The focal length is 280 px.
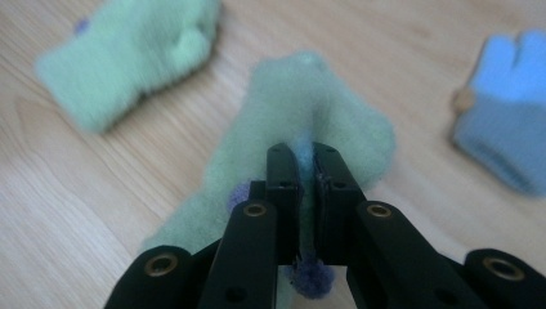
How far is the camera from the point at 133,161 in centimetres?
15.4

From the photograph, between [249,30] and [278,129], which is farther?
[249,30]

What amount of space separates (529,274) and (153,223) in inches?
5.68

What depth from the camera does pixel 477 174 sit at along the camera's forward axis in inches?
6.64

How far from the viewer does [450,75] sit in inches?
7.52

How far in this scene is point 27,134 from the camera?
15.4cm

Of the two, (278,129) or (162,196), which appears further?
(162,196)

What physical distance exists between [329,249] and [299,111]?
0.158ft

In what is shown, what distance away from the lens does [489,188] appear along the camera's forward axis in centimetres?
16.6

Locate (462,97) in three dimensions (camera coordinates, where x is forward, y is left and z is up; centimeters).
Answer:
(18.0, -12.3, 3.7)

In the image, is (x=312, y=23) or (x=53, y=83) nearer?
(x=53, y=83)

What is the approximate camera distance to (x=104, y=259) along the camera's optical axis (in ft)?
0.451

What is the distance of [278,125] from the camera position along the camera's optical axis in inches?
3.93

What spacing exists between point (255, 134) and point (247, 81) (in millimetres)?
85

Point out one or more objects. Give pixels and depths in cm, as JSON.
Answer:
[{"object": "blue glove", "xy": [509, 121], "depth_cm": 16.6}]

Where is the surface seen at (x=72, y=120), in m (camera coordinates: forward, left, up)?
(0.159, 0.114, 0.019)

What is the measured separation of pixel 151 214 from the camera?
146 millimetres

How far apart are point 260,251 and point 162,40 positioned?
0.470ft
